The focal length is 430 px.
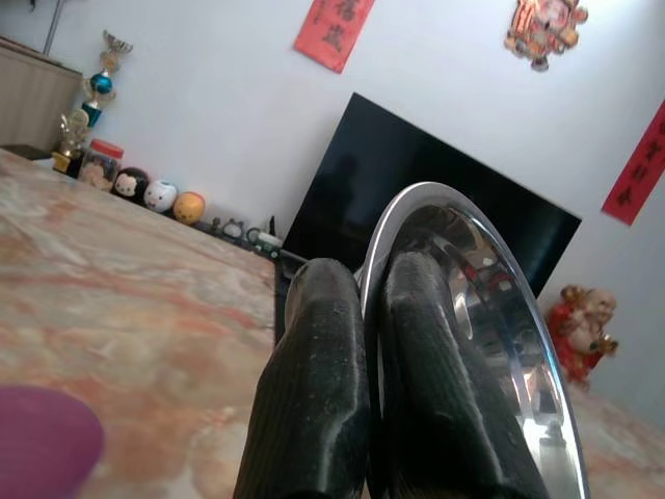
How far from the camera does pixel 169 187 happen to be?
147.4 cm

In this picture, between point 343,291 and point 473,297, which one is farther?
point 473,297

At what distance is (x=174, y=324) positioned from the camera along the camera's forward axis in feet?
1.651

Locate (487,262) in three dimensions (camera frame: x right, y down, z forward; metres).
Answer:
(0.068, 0.005, 0.187)

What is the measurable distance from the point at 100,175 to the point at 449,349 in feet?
4.874

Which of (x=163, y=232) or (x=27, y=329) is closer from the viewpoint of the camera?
(x=27, y=329)

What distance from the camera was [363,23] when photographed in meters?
1.511

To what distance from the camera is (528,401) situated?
0.612 ft

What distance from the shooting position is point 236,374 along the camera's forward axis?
466 mm

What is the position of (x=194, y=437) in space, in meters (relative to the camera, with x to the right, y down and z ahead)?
(-0.116, 0.155, 0.351)

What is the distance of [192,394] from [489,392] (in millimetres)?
392

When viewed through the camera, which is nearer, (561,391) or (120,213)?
(561,391)

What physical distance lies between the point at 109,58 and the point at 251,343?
1.308 meters

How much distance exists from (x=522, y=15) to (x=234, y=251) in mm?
1448

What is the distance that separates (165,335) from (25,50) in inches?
42.55

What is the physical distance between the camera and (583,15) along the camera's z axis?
5.282ft

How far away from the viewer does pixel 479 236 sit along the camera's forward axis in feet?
0.586

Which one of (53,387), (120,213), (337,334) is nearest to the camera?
(337,334)

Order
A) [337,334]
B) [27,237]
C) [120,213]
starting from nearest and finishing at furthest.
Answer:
[337,334]
[27,237]
[120,213]

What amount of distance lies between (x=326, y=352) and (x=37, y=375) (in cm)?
37.0

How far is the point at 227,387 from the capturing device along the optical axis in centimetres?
43.7

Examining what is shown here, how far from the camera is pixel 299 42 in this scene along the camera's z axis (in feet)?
4.910

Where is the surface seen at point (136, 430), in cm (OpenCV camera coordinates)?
(-15.4, 14.1, 32.9)
